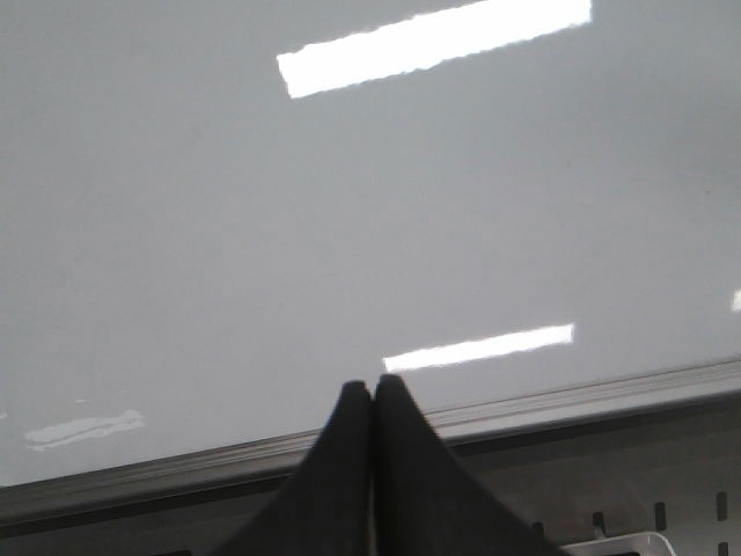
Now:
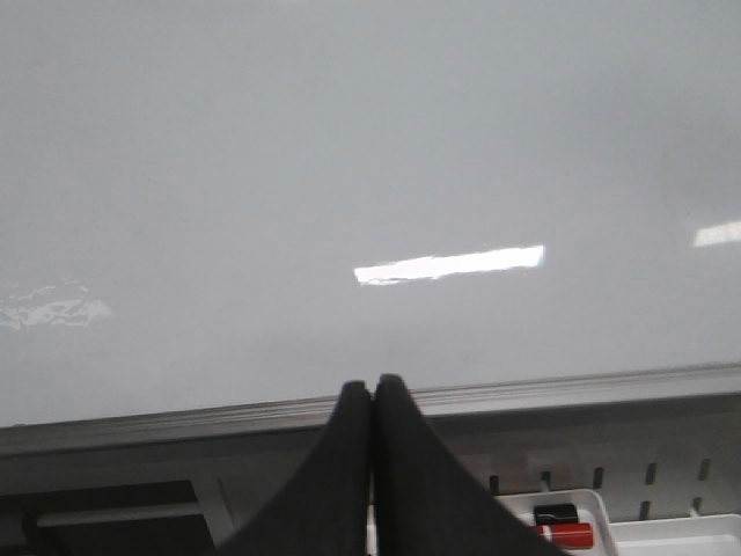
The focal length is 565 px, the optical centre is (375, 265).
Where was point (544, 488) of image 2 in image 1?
[599, 535]
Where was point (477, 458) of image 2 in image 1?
[513, 499]
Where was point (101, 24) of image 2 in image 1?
[91, 75]
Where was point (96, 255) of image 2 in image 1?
[83, 296]
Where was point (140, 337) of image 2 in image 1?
[127, 378]
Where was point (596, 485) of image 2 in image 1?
[660, 526]
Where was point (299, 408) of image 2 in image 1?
[299, 442]
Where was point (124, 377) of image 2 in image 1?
[110, 423]
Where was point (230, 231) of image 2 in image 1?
[219, 256]
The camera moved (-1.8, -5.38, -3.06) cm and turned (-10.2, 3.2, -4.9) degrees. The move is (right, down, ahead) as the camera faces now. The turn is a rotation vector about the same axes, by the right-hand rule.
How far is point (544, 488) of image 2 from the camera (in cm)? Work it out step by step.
Match in image 1: (599, 535)
Lens distortion: small
Without the rotation = (599, 535) rotated by (10.2, -3.2, 4.9) degrees = (532, 431)
Shift in y = 431 − 488 = -57 px
Pixels from centre = 431 − 265 = 166 px
Depth = (focal length × move down − pixels from centre × move ahead) / shift = (565 × (-5.38) − 166 × (-3.06)) / (-57) = (-3039.7 − (-507.96)) / (-57) = -2531.74 / (-57) = 44.4 cm
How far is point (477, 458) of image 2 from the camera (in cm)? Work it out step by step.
Match in image 1: (513, 499)
Lens distortion: small
Without the rotation = (513, 499) rotated by (10.2, -3.2, 4.9) degrees = (458, 395)
Shift in y = 395 − 458 = -63 px
Pixels from centre = 395 − 265 = 130 px
Depth = (focal length × move down − pixels from centre × move ahead) / shift = (565 × (-5.38) − 130 × (-3.06)) / (-63) = (-3039.7 − (-397.8)) / (-63) = -2641.9 / (-63) = 41.9 cm
